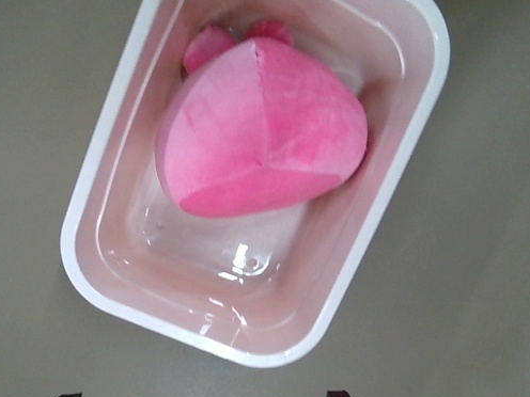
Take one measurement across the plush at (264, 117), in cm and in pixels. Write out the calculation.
Actual size ≈ 18.3 cm
Endpoints: (158, 129), (361, 107)
Size in pixels = √((361 - 158)² + (129 - 107)²) = 204 px
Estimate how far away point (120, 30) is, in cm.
44.1
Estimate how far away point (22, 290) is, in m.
0.49
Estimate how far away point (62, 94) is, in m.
0.45
